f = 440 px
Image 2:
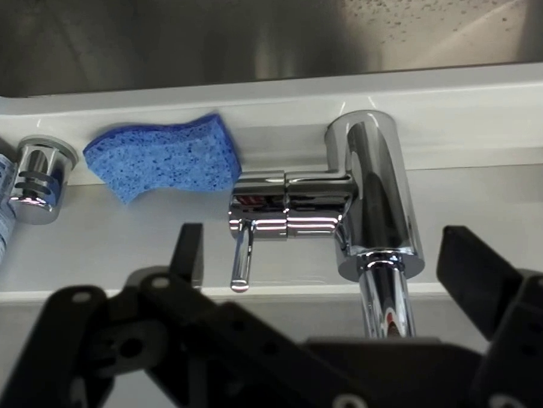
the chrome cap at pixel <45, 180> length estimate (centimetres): 6.9
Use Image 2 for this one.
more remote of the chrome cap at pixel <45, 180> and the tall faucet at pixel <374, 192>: chrome cap
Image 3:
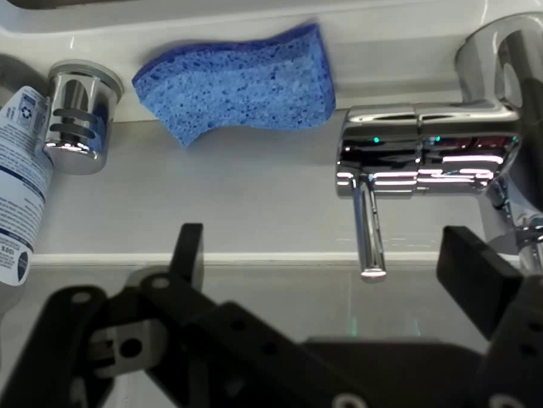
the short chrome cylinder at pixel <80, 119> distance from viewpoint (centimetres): 25.9
